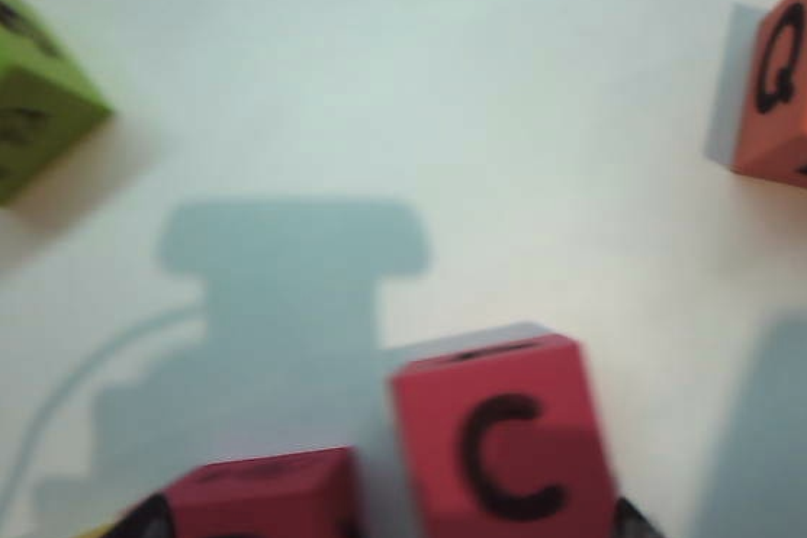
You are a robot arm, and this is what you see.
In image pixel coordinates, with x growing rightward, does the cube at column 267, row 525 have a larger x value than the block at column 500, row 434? no
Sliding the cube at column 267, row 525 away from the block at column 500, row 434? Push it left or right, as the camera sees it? left
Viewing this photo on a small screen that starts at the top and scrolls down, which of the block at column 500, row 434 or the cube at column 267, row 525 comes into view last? the cube
